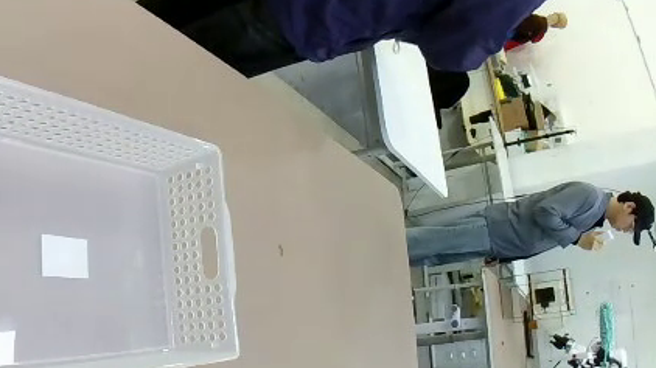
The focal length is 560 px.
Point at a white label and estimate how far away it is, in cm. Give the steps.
Pixel: (66, 258)
Edge pixels: (64, 236), (64, 277)
Size in the image = 277 - 236 = 41 px
Physical size ≈ 3.5 cm
Depth = focal length · physical size / size in the image = 560 · 3.5 / 41 = 47.8 cm
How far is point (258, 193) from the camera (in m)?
0.742
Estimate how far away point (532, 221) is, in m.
2.294
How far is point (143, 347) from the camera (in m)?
0.523
